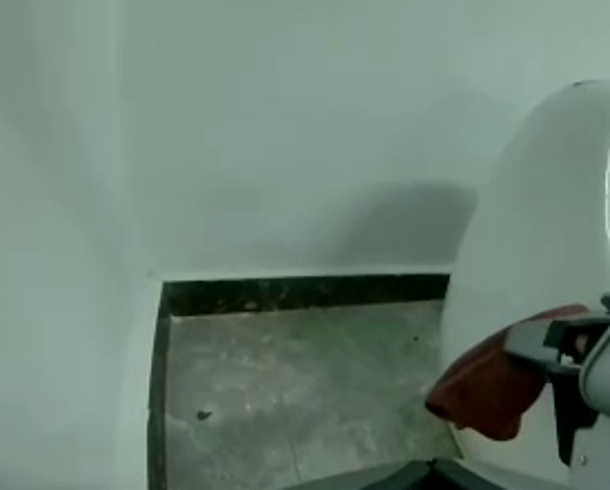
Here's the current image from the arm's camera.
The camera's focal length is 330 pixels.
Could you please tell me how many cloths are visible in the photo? There is one cloth visible.
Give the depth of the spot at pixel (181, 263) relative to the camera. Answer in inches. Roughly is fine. 26 in
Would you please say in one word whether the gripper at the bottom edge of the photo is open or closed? Closed
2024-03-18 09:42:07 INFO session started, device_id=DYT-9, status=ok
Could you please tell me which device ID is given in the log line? DYT-9
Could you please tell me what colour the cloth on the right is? Reddish brown
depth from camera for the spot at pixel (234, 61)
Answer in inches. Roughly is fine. 19 in
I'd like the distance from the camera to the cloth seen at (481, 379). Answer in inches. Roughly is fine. 8 in
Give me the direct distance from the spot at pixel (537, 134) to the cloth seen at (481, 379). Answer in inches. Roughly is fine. 12 in
